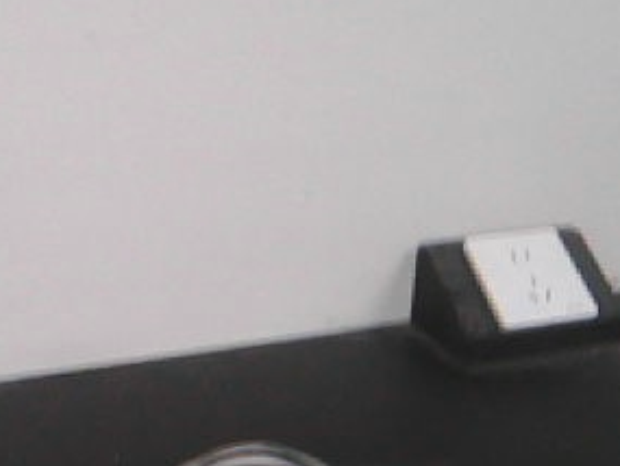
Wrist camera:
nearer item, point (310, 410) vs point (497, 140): point (310, 410)
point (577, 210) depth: 92 centimetres
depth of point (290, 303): 84 centimetres
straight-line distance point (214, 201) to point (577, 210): 32 centimetres
